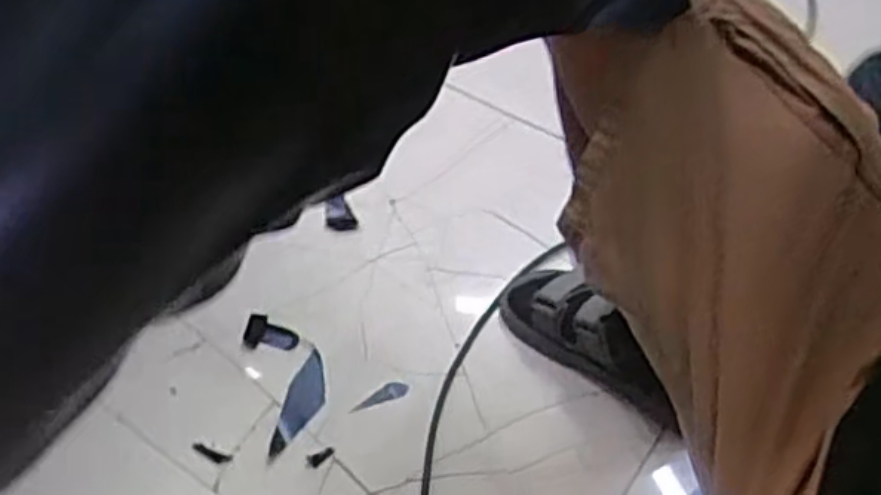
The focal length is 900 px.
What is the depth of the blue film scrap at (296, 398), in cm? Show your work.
Edge pixels: (314, 347), (277, 457)
Actual size ~ 11.3 cm
Size in the image = sqrt((314 - 277)**2 + (457 - 347)**2) = 116 px
Depth = focal length * actual size / size in the image = 900 * 11.3 / 116 = 87.7 cm
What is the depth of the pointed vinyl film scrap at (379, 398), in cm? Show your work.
Edge pixels: (351, 409), (408, 391)
Actual size ~ 5.9 cm
Size in the image = sqrt((408 - 351)**2 + (409 - 391)**2) = 60 px
Depth = focal length * actual size / size in the image = 900 * 5.9 / 60 = 88.5 cm
